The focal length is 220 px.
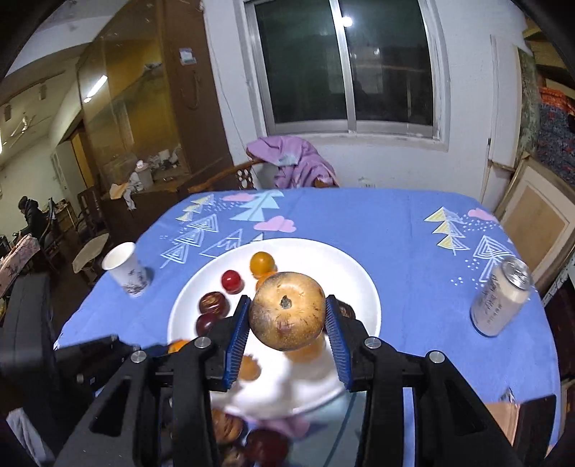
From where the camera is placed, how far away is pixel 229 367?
0.068 metres

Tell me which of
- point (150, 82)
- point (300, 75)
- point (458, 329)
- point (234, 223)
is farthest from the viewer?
point (300, 75)

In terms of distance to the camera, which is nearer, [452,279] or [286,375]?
[286,375]

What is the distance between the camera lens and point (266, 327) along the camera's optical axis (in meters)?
0.105

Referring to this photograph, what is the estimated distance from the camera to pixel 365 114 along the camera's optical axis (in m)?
1.104

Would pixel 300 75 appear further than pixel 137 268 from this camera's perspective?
Yes

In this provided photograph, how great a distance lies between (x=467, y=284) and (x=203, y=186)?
42.27 inches

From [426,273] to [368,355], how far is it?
0.279 meters

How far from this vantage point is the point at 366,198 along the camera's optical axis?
46.8cm

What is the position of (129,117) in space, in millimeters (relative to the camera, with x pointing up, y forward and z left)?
(871, 1025, 1089)

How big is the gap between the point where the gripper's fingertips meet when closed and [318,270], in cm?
18.7

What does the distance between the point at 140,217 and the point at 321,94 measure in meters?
1.403

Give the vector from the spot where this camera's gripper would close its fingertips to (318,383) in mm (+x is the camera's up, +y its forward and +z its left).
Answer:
(-101, 59, -28)

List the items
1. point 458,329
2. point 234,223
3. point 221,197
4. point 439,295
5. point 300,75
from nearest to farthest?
point 458,329 → point 439,295 → point 234,223 → point 221,197 → point 300,75

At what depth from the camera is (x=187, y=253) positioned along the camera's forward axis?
419mm

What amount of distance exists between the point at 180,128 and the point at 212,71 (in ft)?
1.657

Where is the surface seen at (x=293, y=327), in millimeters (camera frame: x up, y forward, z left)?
(-40, 104, -2)

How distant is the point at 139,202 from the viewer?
1132 mm

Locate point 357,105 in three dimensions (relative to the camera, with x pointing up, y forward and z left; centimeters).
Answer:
(83.3, 108.0, -40.8)

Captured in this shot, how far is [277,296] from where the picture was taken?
11.2 cm

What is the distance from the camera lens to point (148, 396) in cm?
4.9

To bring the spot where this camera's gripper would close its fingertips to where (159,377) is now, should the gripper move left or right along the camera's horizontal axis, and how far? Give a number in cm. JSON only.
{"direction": "left", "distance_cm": 4.9}

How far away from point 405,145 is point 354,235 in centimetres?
100.1

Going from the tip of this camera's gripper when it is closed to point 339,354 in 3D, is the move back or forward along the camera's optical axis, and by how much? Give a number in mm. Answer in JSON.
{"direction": "back", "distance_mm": 48}

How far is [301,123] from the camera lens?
1282 millimetres

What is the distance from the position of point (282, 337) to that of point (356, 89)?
1388 mm

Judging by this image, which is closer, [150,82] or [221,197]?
[221,197]
